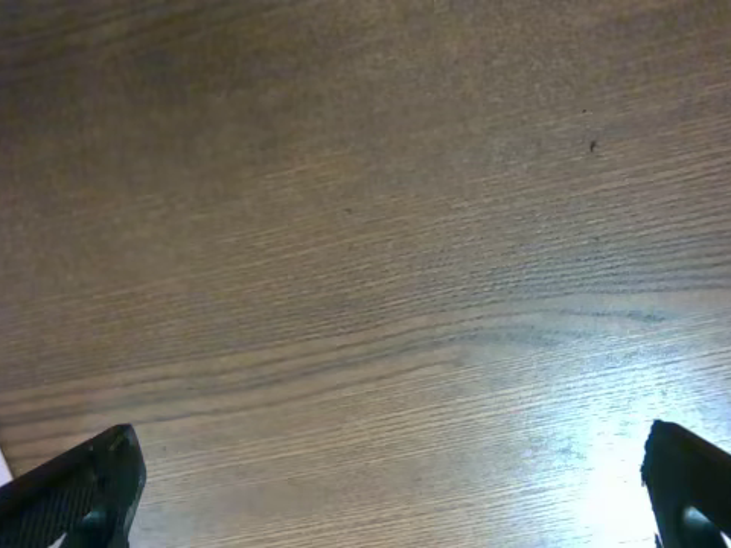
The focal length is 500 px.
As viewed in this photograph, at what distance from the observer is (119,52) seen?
0.21 meters

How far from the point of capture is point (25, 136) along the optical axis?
8.77 inches

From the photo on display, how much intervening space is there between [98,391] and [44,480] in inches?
7.41

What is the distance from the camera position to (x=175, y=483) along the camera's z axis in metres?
0.25

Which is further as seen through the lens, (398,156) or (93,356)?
(93,356)

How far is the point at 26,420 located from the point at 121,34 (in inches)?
7.38

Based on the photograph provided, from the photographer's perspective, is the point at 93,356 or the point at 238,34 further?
the point at 93,356

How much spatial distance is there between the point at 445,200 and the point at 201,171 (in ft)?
0.36

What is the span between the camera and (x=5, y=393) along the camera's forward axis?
24.3 cm

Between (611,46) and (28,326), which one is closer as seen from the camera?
(611,46)

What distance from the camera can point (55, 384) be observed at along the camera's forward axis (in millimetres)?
241

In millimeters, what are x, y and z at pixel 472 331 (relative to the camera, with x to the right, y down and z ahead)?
(50, 26, 227)

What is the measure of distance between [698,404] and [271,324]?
0.672ft

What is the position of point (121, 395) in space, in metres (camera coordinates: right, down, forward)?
(-0.117, 0.058, 0.240)

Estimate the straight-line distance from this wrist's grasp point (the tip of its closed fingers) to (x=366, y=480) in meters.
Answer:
0.16

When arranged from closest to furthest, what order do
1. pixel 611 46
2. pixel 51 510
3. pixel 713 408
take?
pixel 51 510 → pixel 611 46 → pixel 713 408

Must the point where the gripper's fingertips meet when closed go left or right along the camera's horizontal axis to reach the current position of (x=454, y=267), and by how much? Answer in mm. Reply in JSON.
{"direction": "right", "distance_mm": 38}

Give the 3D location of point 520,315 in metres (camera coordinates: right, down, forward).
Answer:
(0.071, 0.019, 0.225)

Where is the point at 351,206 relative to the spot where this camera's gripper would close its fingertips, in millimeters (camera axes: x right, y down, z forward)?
(-9, -65, 126)

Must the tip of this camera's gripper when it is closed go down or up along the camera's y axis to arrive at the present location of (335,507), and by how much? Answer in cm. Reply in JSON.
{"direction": "down", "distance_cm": 8.1}

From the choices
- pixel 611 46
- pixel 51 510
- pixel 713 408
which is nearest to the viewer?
pixel 51 510

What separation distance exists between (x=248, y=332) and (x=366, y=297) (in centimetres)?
5.7

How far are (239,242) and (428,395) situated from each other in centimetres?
11.3

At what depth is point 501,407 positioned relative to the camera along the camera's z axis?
0.763 ft

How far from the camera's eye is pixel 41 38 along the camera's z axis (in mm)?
216

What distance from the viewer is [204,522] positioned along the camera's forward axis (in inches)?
9.79

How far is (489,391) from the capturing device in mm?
231
